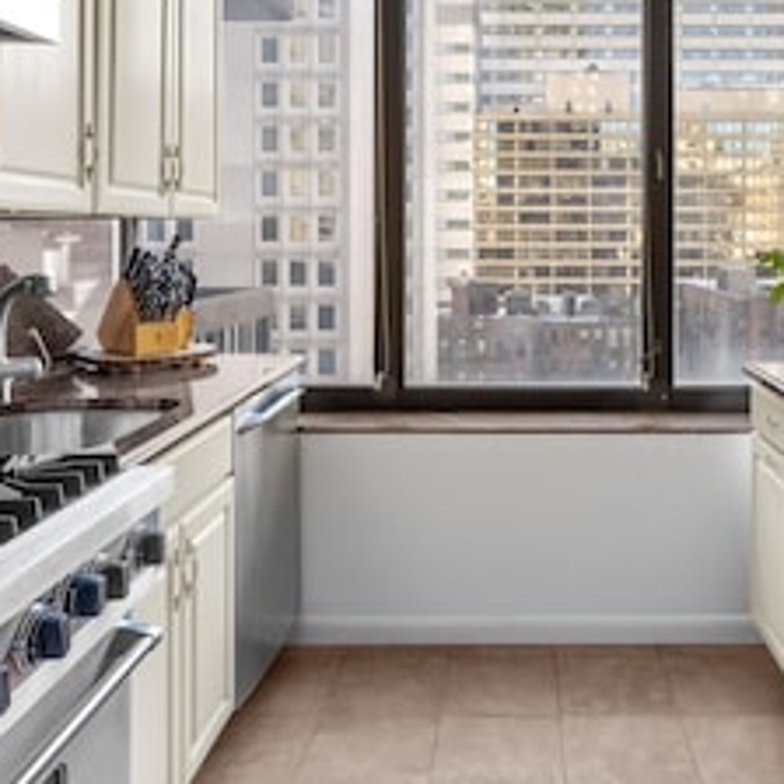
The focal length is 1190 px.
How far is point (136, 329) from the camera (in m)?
3.195
